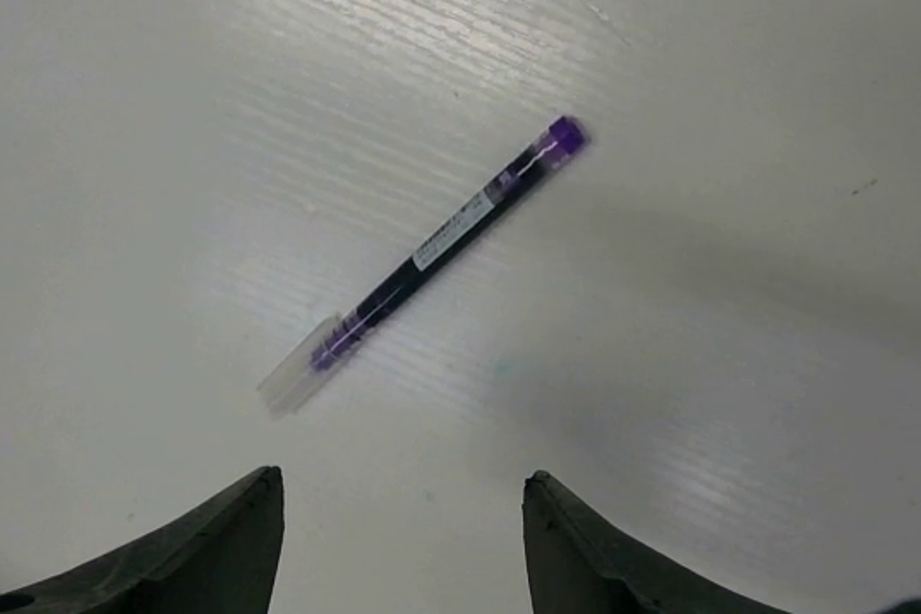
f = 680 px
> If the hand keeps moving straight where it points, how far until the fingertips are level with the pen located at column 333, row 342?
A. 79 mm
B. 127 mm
A
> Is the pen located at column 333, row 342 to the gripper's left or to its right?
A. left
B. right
A
